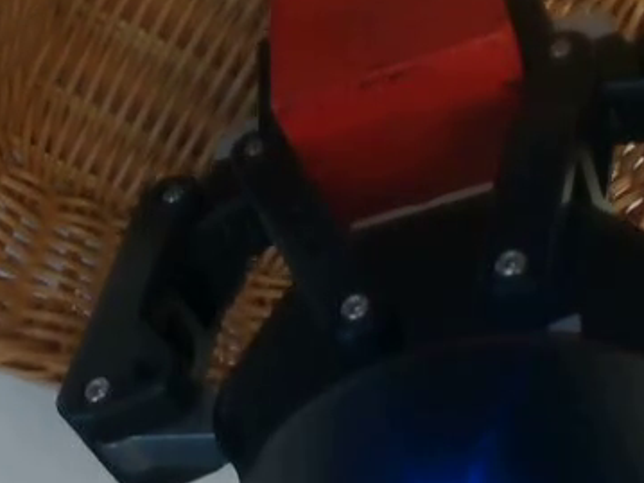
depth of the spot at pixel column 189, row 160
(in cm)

32.3 cm.

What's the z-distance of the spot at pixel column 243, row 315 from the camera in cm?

35.9 cm.

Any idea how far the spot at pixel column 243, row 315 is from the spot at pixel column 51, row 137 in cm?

8.7 cm.

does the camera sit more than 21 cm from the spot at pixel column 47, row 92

Yes.

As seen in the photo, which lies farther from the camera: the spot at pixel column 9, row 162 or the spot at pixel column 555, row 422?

The spot at pixel column 9, row 162.

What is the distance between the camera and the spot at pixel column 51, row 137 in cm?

32.0 cm.

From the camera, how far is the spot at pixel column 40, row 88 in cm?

30.9 cm.

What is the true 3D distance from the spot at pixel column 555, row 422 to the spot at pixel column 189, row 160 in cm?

22.2 cm.

